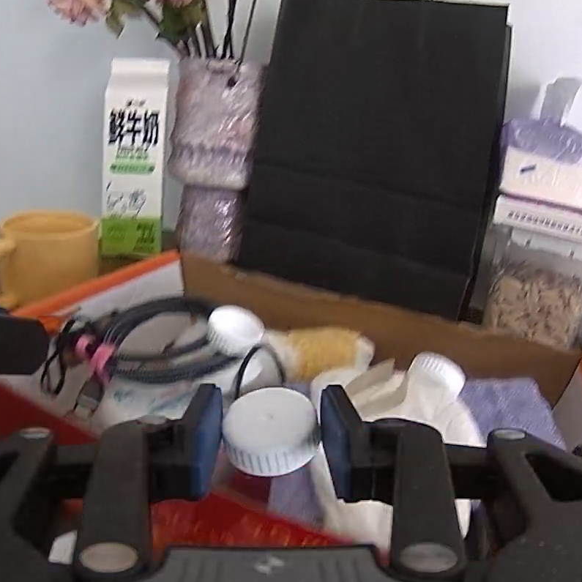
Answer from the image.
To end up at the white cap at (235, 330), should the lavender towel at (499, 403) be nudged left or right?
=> left
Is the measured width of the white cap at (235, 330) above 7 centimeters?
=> no
